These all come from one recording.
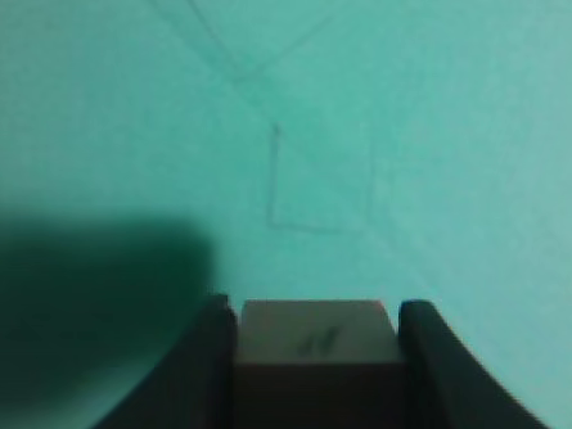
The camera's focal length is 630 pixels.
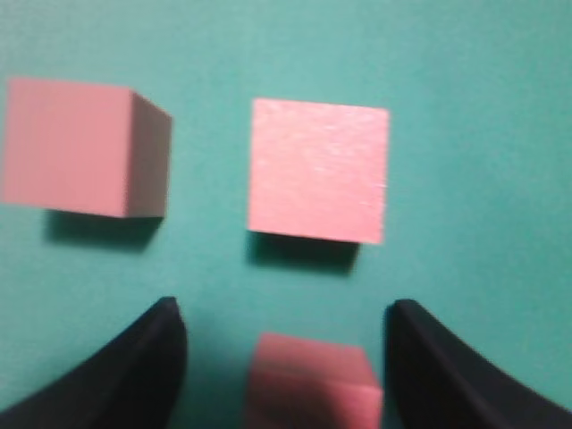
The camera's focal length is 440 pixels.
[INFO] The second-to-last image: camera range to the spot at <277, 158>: 7.0 inches
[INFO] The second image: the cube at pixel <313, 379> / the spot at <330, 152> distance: 2.0 inches
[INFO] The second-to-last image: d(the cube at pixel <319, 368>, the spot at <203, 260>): 3.5 inches
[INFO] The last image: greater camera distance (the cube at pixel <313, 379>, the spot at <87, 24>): The spot at <87, 24>
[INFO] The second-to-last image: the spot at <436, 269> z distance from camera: 7.4 inches
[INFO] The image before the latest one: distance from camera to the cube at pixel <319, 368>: 4.0 inches
